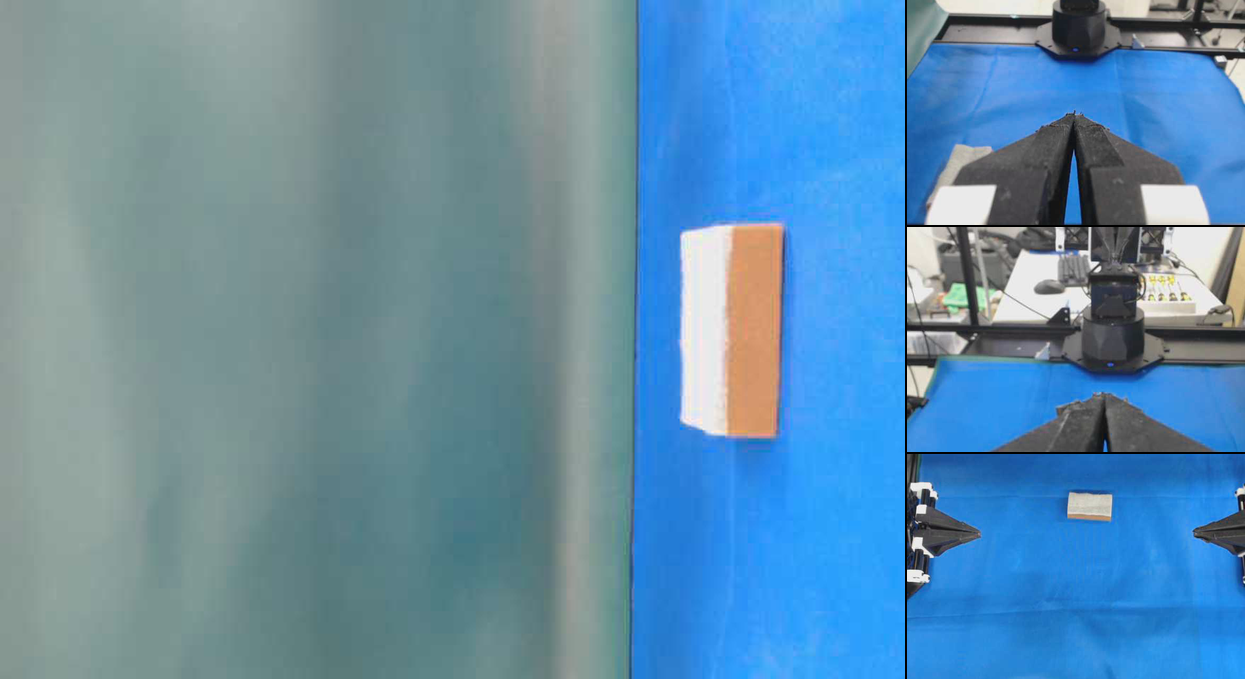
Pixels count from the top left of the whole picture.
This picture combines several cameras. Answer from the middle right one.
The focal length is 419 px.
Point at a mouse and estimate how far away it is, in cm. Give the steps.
Location: (1049, 286)
Endpoints: (1034, 286), (1064, 286)
Span in the image = 1064 - 1034 = 30 px
Real span: about 9.3 cm
Distance = focal length * real span / span in the image = 419 * 9.3 / 30 = 129.9 cm
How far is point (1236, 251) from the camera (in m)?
2.75
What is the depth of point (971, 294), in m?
0.91
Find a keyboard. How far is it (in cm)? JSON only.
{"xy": [1075, 271], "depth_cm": 147.7}
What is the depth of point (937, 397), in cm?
70.6
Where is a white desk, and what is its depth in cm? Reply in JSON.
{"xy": [1029, 299], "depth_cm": 127.5}
